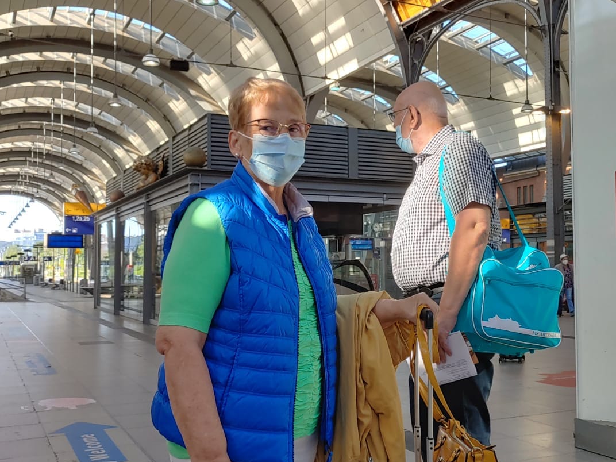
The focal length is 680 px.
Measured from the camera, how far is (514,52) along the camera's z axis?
934 inches

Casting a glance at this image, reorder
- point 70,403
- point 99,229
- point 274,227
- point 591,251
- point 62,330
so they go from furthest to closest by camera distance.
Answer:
point 99,229, point 62,330, point 70,403, point 591,251, point 274,227

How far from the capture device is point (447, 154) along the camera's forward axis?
230cm

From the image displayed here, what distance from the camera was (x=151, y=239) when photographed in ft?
51.5

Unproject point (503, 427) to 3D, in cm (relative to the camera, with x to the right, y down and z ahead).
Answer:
(153, 154, 520)

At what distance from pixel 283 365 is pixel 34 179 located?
70480 millimetres

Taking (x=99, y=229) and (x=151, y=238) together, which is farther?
(x=99, y=229)

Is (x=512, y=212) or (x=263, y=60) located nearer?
(x=512, y=212)

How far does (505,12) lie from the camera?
2179 centimetres

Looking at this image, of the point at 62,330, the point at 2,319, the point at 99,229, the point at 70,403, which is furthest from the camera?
the point at 99,229

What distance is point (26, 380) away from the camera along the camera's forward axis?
7.78 meters

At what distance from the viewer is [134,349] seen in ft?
35.2

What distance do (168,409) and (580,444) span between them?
3673 millimetres

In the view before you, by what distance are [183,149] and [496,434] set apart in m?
9.87

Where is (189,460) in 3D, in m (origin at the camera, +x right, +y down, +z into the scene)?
(-0.27, 0.53, 1.59)

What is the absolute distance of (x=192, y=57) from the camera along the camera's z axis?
25653 mm

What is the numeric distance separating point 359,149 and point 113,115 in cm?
2698

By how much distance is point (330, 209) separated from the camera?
14.0 metres

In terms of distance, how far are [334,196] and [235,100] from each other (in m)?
11.6

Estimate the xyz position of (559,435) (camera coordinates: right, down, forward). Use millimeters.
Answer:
(1848, 1507, 4866)

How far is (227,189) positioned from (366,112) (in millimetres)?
30038

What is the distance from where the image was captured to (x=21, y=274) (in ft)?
248

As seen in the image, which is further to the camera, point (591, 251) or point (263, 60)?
point (263, 60)
